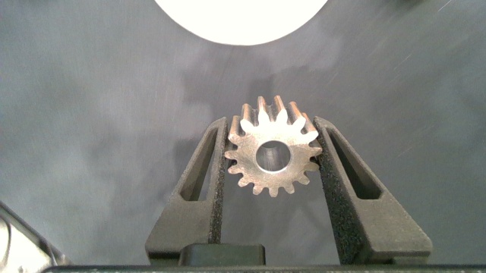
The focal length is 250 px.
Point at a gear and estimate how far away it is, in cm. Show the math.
Position in the image: (274, 133)
Edges: (227, 138), (318, 154)
Size in pixels = √((318 - 227)² + (154 - 138)²) = 92 px
Physical size ≈ 3.8 cm
Distance from the camera = focal length · physical size / size in pixels = 250 · 3.8 / 92 = 10.3 cm
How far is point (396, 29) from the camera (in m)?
0.17
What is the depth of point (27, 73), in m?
0.17
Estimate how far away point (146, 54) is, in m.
0.17
